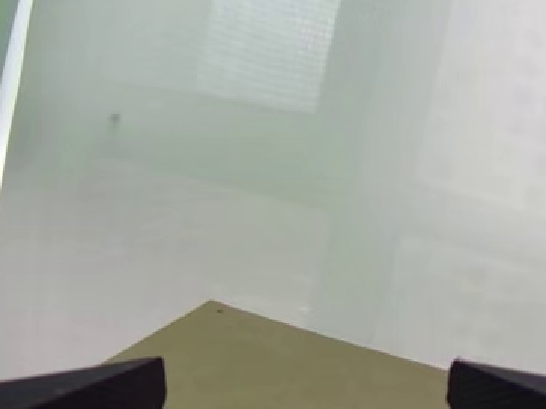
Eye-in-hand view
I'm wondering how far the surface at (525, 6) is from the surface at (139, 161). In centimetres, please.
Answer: 50.3 cm
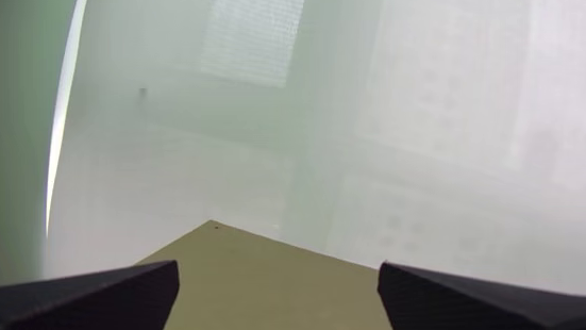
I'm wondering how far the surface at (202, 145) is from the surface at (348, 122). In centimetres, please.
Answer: 24.5 cm
